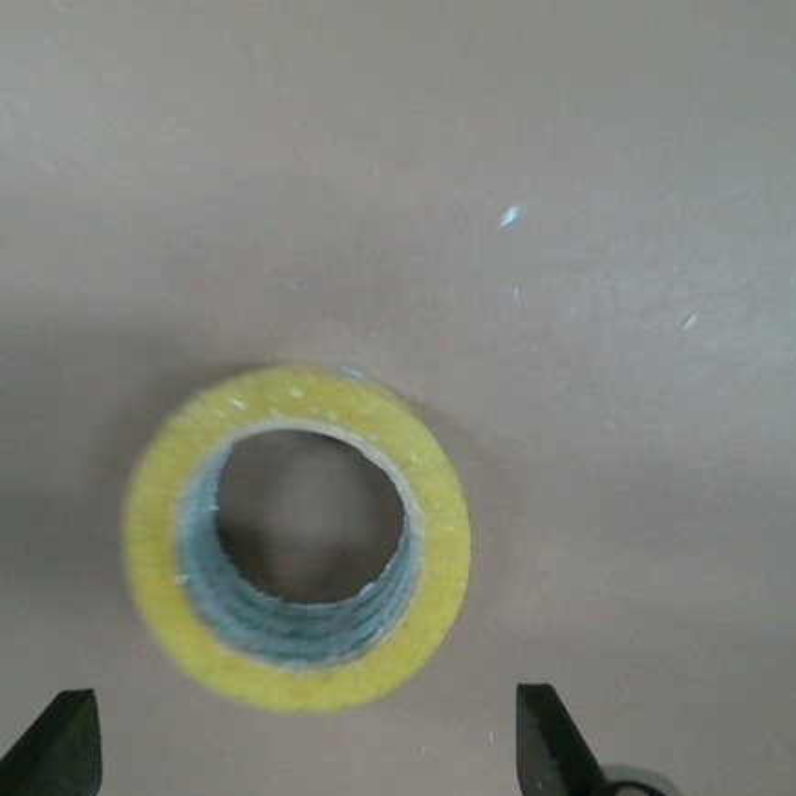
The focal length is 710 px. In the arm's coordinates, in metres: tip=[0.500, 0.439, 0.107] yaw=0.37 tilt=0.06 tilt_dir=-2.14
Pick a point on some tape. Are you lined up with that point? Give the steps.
Tape: pixel (275, 654)
Going straight down, the gripper lands at: (337, 558)
Error right in the picture ≈ -0.019 m
Error up in the picture ≈ -0.023 m
Picture right, in the arm's axes = (cos(yaw), sin(yaw)) = (cos(0.37), sin(0.37)) = (0.932, 0.362)
Picture up, in the arm's axes = (-sin(yaw), cos(yaw)) = (-0.362, 0.932)
Move = error right × picture right + error up × picture up = -0.019 × (0.932, 0.362) + (-0.023) × (-0.362, 0.932) = (-0.009, -0.028) m
Goal = tip + move = (0.500, 0.439) + (-0.009, -0.028) = (0.491, 0.411) m
Length of the move = √((-0.009)² + (-0.028)²) = 0.029 m
Lined up (within 0.02 m)? 0.029 ≥ 0.02, so no
